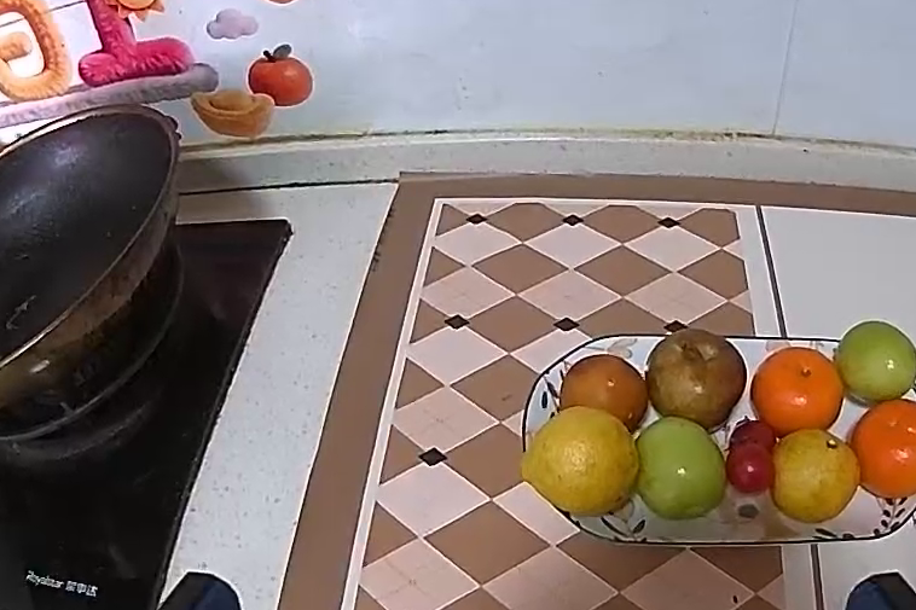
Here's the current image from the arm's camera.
The yellow citrus stays put; if you carried the oval plate at (787, 534) there, would you move it right or left across the image? Answer: left
I need the wok at the yellow citrus. Do I move it left or right in the picture? Answer: right
To get to the brown pomegranate, must the wok move right or left in the picture? Answer: right
Would you say the yellow citrus is narrower than 10 centimetres? Reply YES or NO. Answer: YES
Assess: is the brown pomegranate too wide for a finger spread of 3 centimetres? Reply YES or NO. Answer: YES
